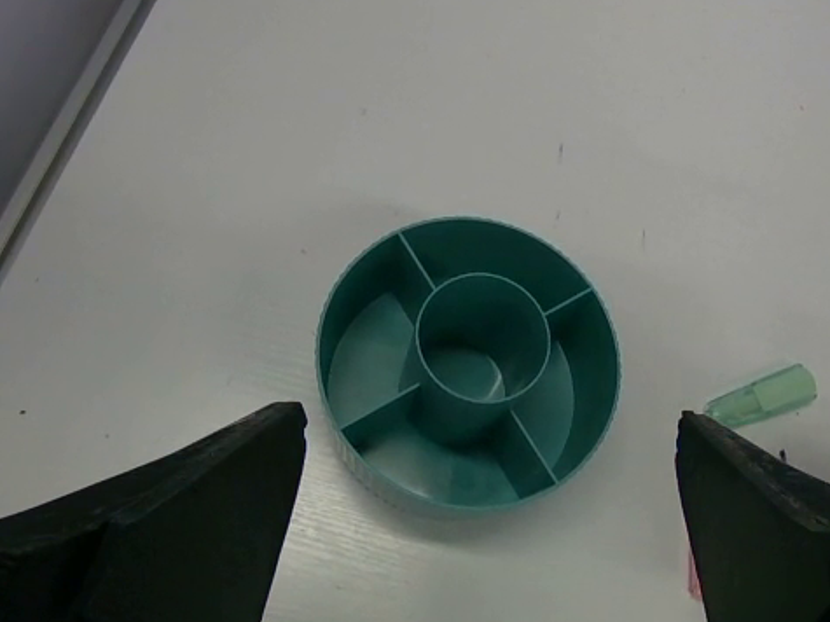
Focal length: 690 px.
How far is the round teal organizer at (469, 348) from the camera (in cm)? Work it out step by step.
True span ≈ 16.1 cm
Edges: (468, 219), (468, 511)
Apparent span = 511 - 219 = 292 px
Depth = focal length * true span / apparent span = 690 * 16.1 / 292 = 38.0 cm
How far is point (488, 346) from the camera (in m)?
0.403
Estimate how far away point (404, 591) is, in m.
0.376
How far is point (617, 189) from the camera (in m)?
0.497
